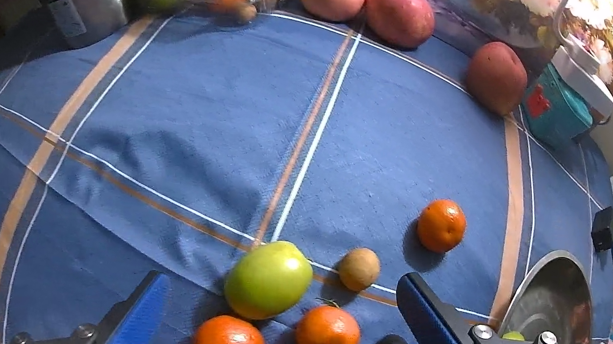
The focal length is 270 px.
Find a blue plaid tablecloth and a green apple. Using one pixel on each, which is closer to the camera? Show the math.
Blue plaid tablecloth: pixel (197, 128), depth ≈ 19.9 cm
Green apple: pixel (269, 278), depth ≈ 13.6 cm
Compare the depths: 13.6 < 19.9
Closer to the camera: green apple
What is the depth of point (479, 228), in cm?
18.5
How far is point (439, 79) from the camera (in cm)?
23.8
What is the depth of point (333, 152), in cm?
20.0
